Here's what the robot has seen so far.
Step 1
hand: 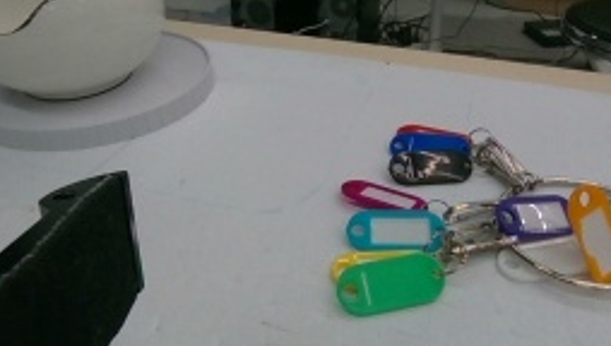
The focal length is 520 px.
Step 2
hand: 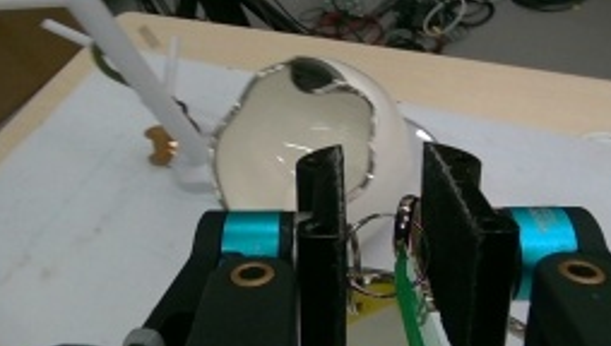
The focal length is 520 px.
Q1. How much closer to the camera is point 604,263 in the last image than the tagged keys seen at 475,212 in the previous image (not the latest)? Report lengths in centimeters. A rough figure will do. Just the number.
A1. 19

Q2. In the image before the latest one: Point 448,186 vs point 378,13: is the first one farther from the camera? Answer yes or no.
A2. No

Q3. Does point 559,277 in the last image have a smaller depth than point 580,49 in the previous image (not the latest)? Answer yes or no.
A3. Yes

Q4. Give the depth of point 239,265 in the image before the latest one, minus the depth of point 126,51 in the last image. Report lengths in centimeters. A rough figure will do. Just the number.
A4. -13

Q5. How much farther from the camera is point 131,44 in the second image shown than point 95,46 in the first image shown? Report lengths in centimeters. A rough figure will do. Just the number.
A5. 6

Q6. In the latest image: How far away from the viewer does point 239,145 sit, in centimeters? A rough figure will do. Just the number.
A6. 38

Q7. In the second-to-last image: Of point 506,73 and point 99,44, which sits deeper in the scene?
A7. point 506,73

